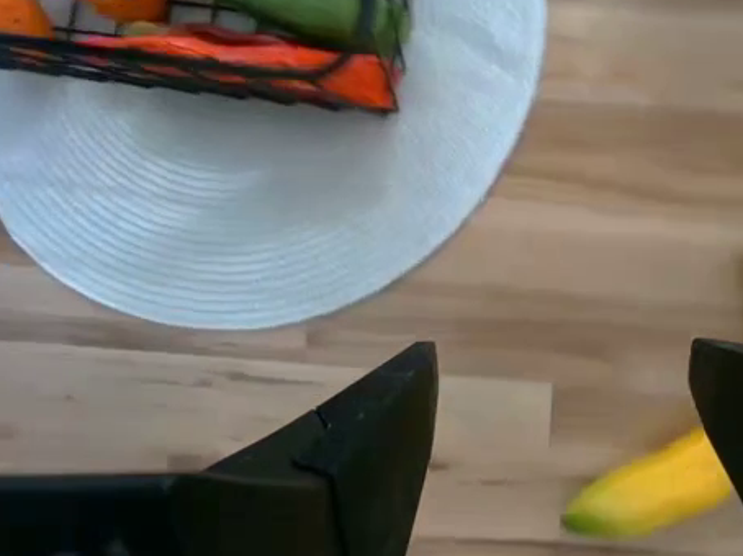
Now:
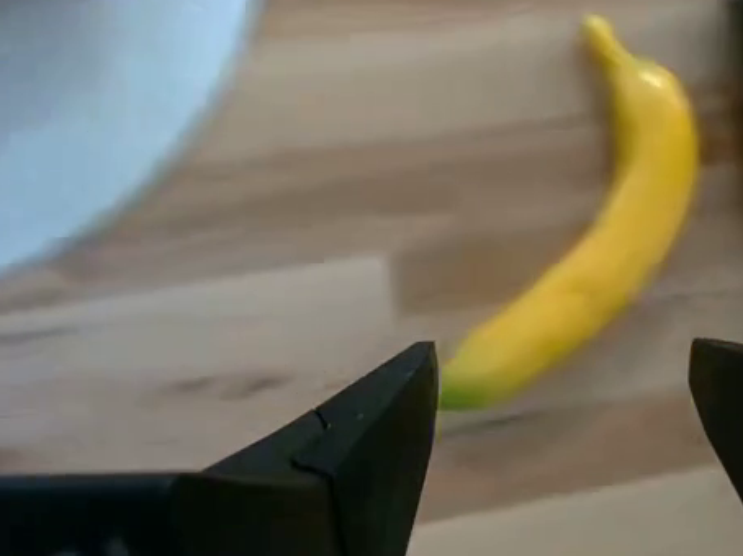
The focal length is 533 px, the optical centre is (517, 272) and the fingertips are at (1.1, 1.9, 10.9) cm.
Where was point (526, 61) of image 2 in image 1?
[701, 258]
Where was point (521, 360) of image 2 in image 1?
[649, 511]
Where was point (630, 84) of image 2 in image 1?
out of view
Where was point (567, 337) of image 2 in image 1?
[691, 502]
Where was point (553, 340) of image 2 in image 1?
[680, 501]
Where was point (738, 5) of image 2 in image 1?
out of view
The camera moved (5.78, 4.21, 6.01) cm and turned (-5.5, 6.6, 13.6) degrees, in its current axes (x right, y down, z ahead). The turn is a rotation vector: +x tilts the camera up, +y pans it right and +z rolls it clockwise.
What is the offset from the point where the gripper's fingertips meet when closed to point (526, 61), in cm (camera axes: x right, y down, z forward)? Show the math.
Match in image 1: (701, 258)
Lens distortion: small
Without the rotation = (701, 258) rotated by (5.5, -6.6, -13.6) degrees = (623, 173)
Shift in y = 173 - 61 = 112 px
Pixels from centre = 173 - 272 = -99 px
Depth = (focal length × move down - pixels from centre × move ahead) / shift = (533 × 4.21 - (-99) × 6.01) / 112 = (2243.93 - (-594.99)) / 112 = 2838.92 / 112 = 25.3 cm
Right of the camera = (x - centre x) × depth / focal length = (526 - 517) × 25.3 / 533 = 0.4 cm
Down from the camera = (y - centre y) × depth / focal length = (61 - 272) × 25.3 / 533 = -10.0 cm
Offset = (right, down, depth) - fingertips = (0.4, -10.0, 25.3) - (1.1, 1.9, 10.9) = (-0.7, -11.9, 14.4) cm
Between the fingers? no
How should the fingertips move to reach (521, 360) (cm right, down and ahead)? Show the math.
Match in image 1: (649, 511)
Lens distortion: small
Without the rotation = (649, 511) rotated by (5.5, -6.6, -13.6) degrees = (626, 419)
Shift in x = 626 - 521 = 105 px
Pixels from centre = 626 - 517 = 109 px
Depth = (focal length × move right - pixels from centre × move ahead) / shift = (533 × 5.78 - 109 × 6.01) / 105 = (3080.74 - 655.09) / 105 = 2425.65 / 105 = 23.1 cm
Right of the camera = (x - centre x) × depth / focal length = (521 - 517) × 23.1 / 533 = 0.2 cm
Down from the camera = (y - centre y) × depth / focal length = (360 - 272) × 23.1 / 533 = 3.8 cm
Offset = (right, down, depth) - fingertips = (0.2, 3.8, 23.1) - (1.1, 1.9, 10.9) = (-0.9, 1.9, 12.2) cm
Between the fingers? no
